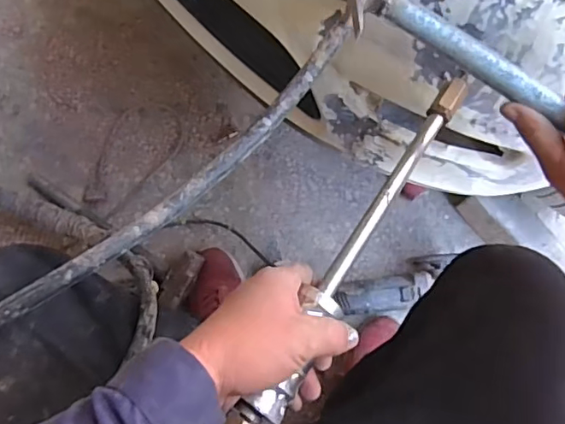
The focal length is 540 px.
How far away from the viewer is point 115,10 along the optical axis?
1208 millimetres

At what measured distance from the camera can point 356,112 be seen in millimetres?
710

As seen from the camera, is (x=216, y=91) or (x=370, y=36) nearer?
(x=370, y=36)

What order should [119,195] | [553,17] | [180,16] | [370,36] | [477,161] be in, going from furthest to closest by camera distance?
[119,195]
[180,16]
[477,161]
[370,36]
[553,17]

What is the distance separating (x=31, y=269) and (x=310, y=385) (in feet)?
1.026

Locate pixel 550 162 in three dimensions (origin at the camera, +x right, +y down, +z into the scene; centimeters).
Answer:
(21.7, -4.3, 44.8)

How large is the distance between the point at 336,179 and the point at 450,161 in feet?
1.287

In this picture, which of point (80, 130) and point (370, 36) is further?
point (80, 130)

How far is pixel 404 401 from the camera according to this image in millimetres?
508

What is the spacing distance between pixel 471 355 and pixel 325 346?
16.4 centimetres

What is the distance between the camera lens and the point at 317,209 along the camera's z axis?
3.546 ft

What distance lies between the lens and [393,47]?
0.577m

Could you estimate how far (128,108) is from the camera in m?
1.127

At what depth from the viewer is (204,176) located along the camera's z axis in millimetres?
537

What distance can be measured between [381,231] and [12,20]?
96.5cm

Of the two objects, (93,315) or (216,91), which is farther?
(216,91)

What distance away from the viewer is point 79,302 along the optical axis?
1.854ft

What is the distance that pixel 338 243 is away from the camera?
1.062 meters

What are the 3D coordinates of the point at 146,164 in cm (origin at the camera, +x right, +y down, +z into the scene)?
(-28.3, -10.3, 109.6)

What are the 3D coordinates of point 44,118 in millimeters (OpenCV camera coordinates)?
(-518, -206, 1122)

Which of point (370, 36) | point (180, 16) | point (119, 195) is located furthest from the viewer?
point (119, 195)

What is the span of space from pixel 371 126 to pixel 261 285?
14.12 inches

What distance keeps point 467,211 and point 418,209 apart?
0.091m
